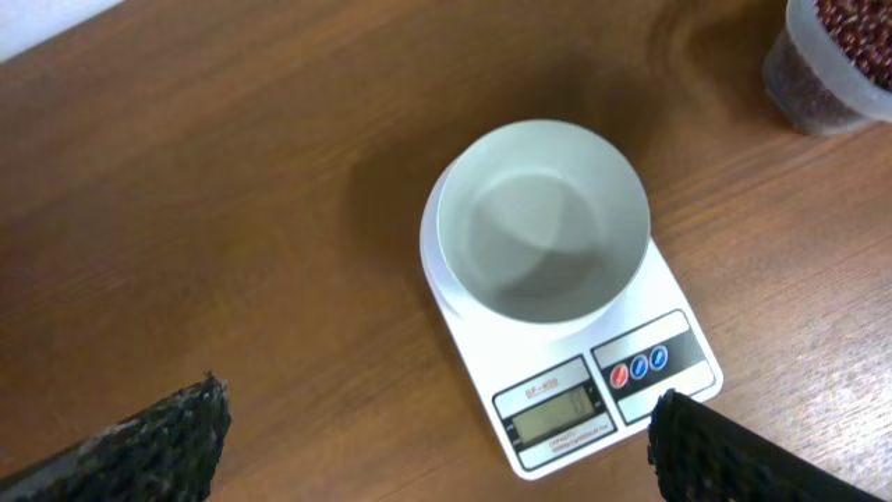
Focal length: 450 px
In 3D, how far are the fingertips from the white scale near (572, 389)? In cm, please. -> approx 23.2 centimetres
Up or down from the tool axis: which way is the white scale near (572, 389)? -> down
